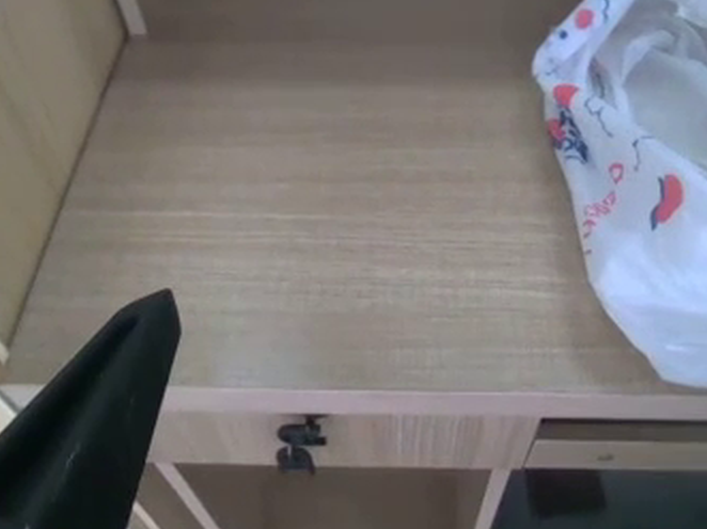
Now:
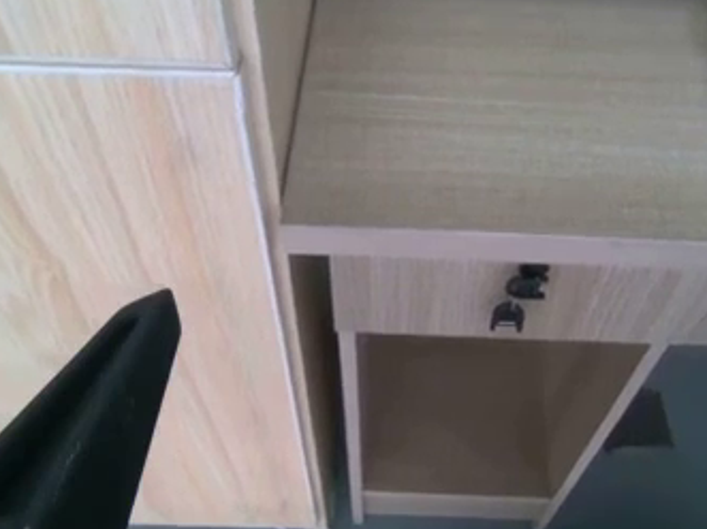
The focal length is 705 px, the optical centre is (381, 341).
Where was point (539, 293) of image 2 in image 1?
[317, 439]
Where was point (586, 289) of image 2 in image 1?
[384, 429]
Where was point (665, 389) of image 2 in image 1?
hidden
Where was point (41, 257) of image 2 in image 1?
out of view
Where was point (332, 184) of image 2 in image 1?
[66, 329]
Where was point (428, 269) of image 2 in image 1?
[194, 414]
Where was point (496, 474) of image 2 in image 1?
out of view
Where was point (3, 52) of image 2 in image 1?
out of view
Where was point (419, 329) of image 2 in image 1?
[219, 461]
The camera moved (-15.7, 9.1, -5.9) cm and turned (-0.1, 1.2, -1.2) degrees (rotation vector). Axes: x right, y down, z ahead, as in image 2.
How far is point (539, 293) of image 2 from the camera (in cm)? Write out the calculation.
In image 1: (317, 439)
Lens distortion: small
With the camera's turn undone = (317, 439) rotated by (0.1, -1.2, 1.2) degrees = (300, 436)
Disparity in x = 300 - 539 = -239 px
Pixels from centre = 300 - 381 = -81 px
Depth = (focal length * move right - pixels from centre * move ahead) / disparity = (705 * (-15.7) - (-81) * (-5.9)) / (-239) = (-11068.5 - 477.9) / (-239) = -11546.4 / (-239) = 48.3 cm
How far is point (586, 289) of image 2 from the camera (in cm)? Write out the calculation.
In image 1: (384, 429)
Lens distortion: small
With the camera's turn undone = (384, 429) rotated by (0.1, -1.2, 1.2) degrees = (367, 428)
Disparity in x = 367 - 586 = -219 px
Pixels from centre = 367 - 381 = -14 px
Depth = (focal length * move right - pixels from centre * move ahead) / disparity = (705 * (-15.7) - (-14) * (-5.9)) / (-219) = (-11068.5 - 82.6) / (-219) = -11151.1 / (-219) = 50.9 cm
